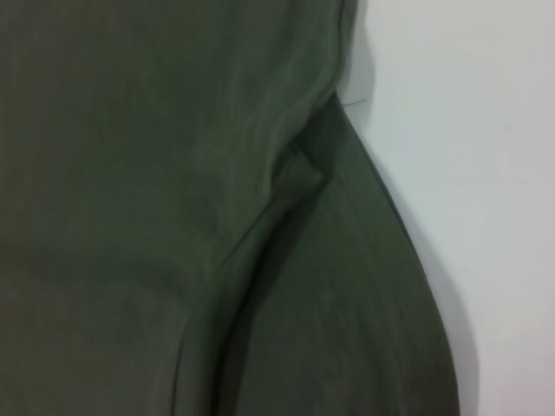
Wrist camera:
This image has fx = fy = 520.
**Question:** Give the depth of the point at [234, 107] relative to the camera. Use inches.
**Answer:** 9.6 in

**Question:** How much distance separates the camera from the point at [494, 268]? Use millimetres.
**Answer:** 201 mm

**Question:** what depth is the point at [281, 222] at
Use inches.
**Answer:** 8.8 in

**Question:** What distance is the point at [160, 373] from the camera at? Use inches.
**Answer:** 8.4 in

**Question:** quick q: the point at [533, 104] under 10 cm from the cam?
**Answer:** no

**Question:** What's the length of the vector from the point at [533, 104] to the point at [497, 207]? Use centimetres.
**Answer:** 4.7 cm

